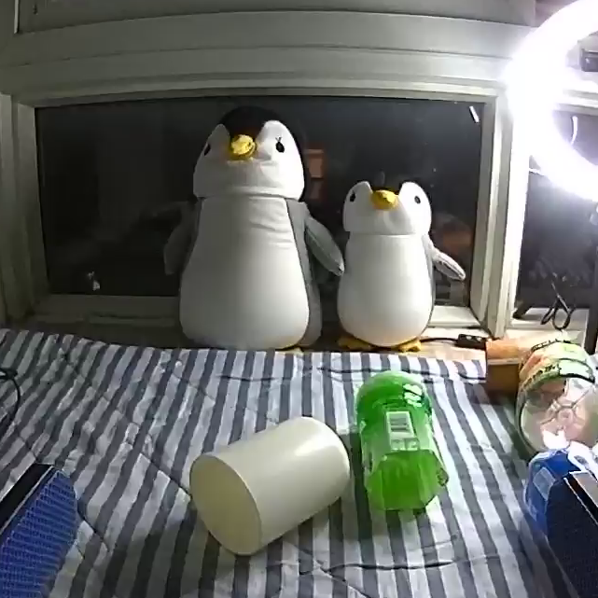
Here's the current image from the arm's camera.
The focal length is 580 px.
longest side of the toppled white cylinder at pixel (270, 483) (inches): 4.7
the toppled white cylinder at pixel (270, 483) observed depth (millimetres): 368
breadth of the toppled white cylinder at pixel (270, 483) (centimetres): 7.3
